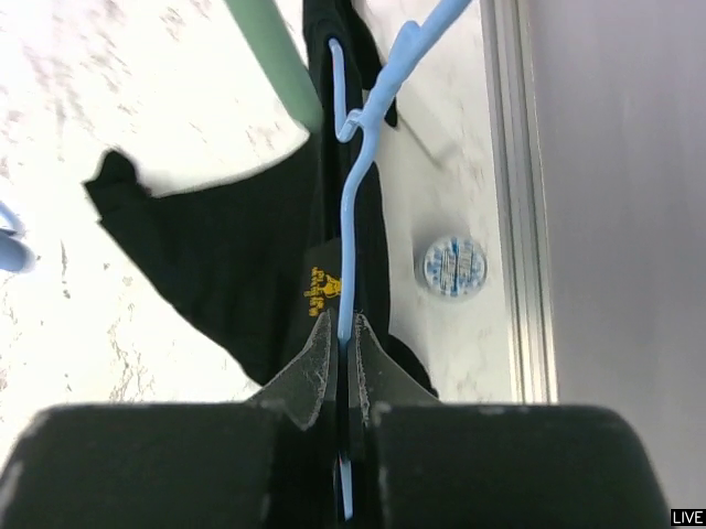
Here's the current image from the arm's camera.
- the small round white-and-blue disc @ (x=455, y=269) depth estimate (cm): 42.1
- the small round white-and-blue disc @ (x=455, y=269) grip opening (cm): 6.3
